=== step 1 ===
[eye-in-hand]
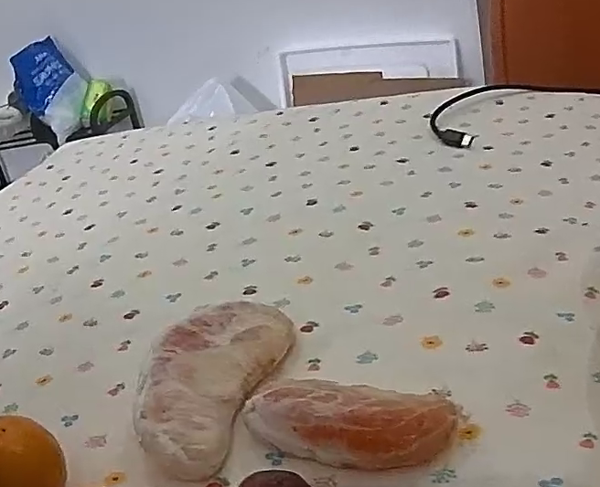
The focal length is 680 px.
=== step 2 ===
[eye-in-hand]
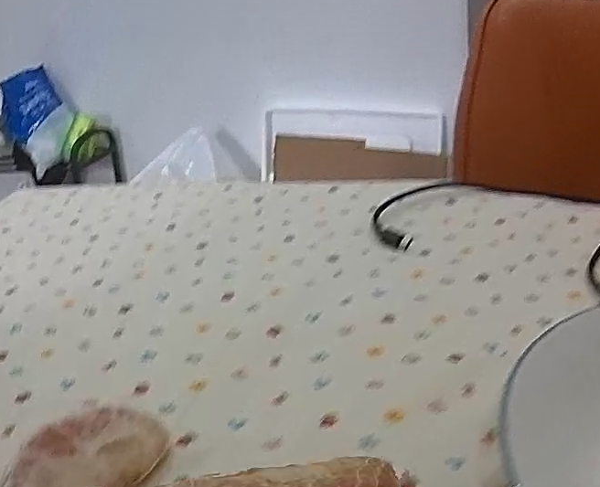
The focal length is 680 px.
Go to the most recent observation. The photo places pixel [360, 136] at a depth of 69.7 inches.
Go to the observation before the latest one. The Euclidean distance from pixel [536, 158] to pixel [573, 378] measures 8.3 inches.
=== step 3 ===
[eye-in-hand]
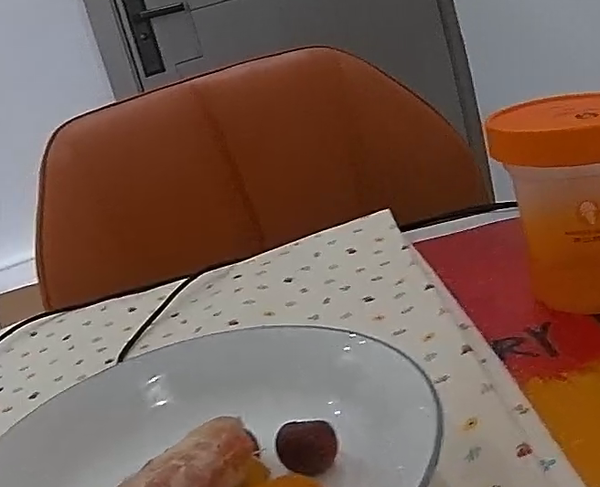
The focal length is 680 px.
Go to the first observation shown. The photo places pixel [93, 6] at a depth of 75.0 inches.
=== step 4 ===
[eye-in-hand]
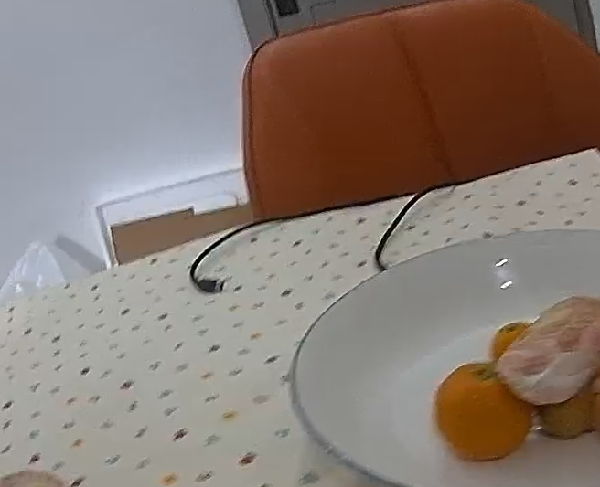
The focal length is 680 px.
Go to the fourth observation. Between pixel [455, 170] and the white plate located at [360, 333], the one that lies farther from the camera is pixel [455, 170].
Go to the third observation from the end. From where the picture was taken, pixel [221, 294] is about 15.0 inches away.
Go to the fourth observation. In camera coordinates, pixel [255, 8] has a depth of 66.5 inches.
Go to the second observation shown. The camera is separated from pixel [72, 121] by 76.3 inches.
